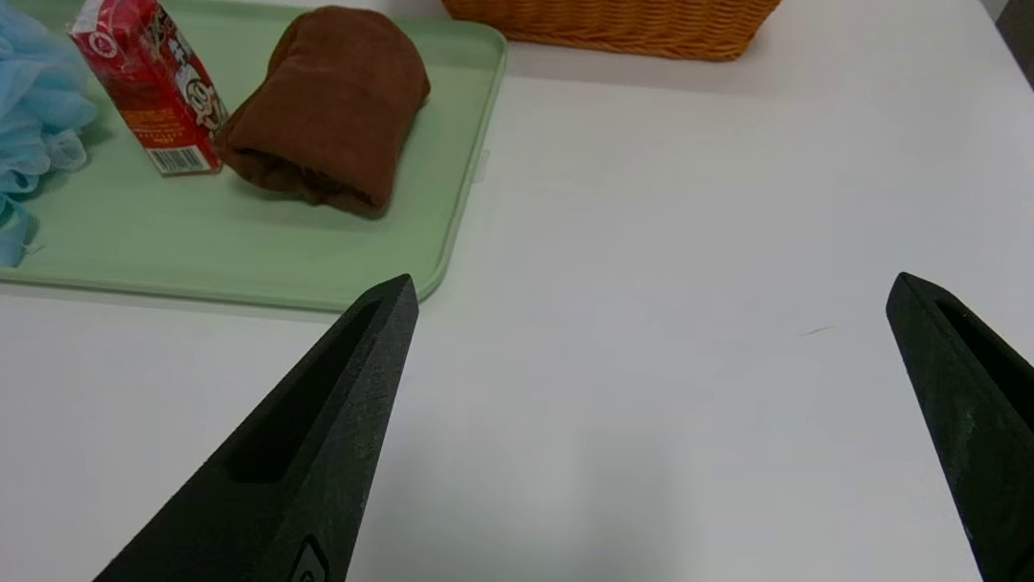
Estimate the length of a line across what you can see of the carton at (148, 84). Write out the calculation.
Real span ≈ 5.2 cm
Edge pixels: (115, 106), (196, 54)
Span in the image = √((196 - 115)² + (106 - 54)²) = 96 px
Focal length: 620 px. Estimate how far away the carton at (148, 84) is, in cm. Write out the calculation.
Distance from the camera = focal length · real span / span in the image = 620 · 5.2 / 96 = 33.6 cm
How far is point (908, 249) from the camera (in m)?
0.363
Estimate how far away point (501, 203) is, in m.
0.366
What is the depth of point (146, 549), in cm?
6.2
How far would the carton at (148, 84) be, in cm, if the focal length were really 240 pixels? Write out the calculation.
Distance from the camera = focal length · real span / span in the image = 240 · 5.2 / 96 = 13.0 cm
